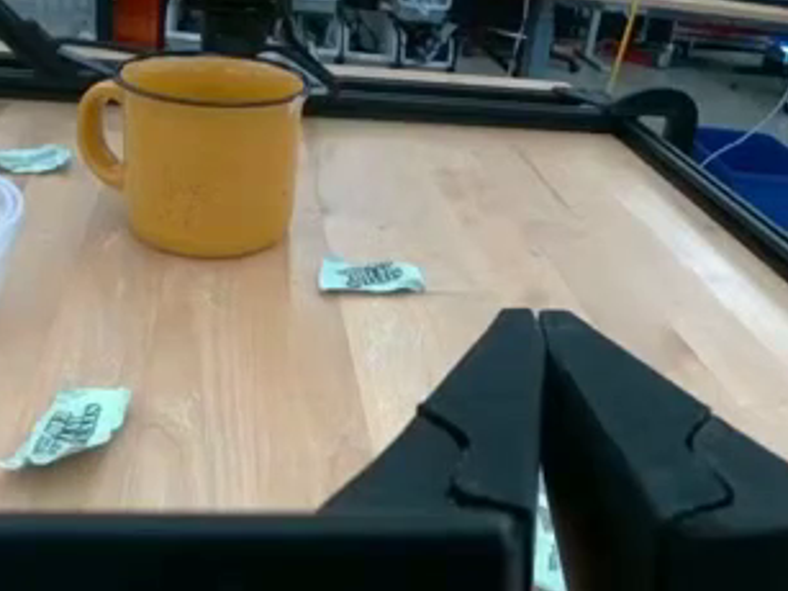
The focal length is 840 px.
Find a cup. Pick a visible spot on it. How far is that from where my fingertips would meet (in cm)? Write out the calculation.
Where the fingertips would meet: pixel (532, 347), depth ≈ 10.9 cm
Cup: pixel (204, 170), depth ≈ 45.8 cm
Forward = object depth − fingertip depth = 45.8 − 10.9 = 34.9 cm
Right of the fingertips ≈ -14.7 cm
Down from the fingertips ≈ -3.7 cm
Straight-line distance = √(forward² + right² + down²) = √(34.9² + (-14.7)² + (-3.7)²) = 38.0 cm
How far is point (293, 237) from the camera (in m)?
0.51
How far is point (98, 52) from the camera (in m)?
0.80
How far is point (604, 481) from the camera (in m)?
0.07
